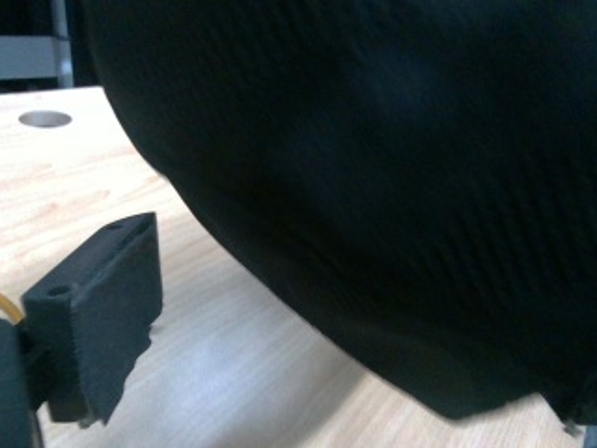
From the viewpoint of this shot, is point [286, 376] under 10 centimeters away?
no
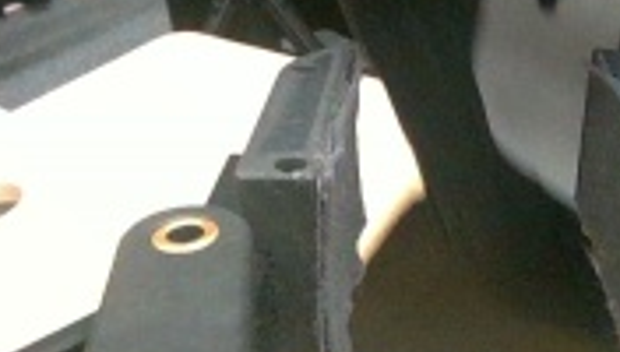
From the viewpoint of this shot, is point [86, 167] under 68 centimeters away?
yes
